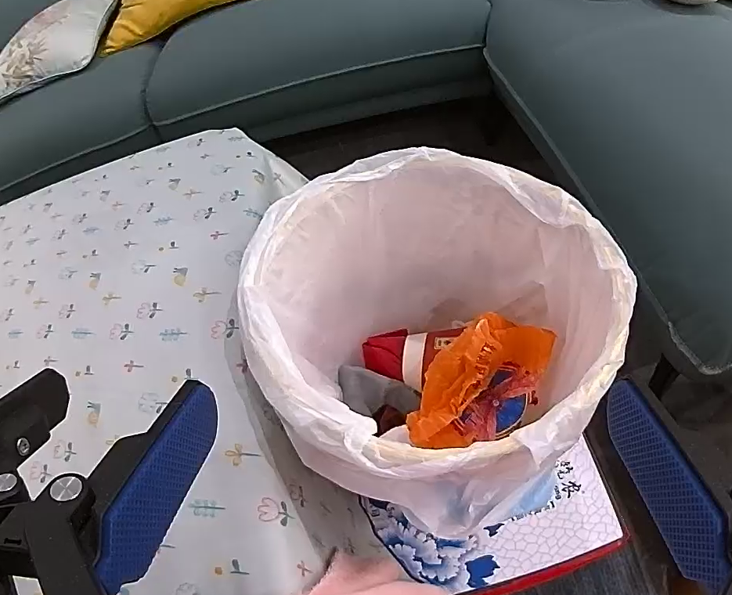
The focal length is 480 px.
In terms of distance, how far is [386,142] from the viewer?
1171 mm

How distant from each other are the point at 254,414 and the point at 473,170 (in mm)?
243

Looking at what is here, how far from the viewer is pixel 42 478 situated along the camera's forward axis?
0.28 metres

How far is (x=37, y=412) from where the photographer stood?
0.12 m

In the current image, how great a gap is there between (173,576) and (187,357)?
0.15 meters

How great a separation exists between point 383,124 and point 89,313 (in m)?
1.00

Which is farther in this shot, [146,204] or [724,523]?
[146,204]

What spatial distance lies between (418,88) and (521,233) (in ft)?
2.11

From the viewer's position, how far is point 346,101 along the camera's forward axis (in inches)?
35.74

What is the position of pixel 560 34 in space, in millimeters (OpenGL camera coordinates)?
(301, 409, -637)

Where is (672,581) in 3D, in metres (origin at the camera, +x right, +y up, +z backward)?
(0.412, -0.416, -0.496)

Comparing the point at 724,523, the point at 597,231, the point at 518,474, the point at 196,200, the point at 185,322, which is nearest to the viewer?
the point at 724,523

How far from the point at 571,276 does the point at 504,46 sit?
593 mm

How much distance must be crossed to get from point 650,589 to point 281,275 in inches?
25.29

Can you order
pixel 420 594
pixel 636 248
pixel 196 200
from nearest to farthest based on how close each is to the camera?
1. pixel 420 594
2. pixel 196 200
3. pixel 636 248

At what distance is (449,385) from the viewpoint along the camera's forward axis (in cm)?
40.3

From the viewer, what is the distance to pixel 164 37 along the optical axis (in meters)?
0.94

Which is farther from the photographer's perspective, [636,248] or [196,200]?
[636,248]

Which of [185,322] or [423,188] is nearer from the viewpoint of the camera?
[185,322]

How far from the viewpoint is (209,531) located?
25.2 centimetres

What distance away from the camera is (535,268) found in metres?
0.38

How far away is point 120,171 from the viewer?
0.51 meters

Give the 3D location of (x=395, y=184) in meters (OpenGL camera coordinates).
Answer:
(0.023, 0.091, -0.384)
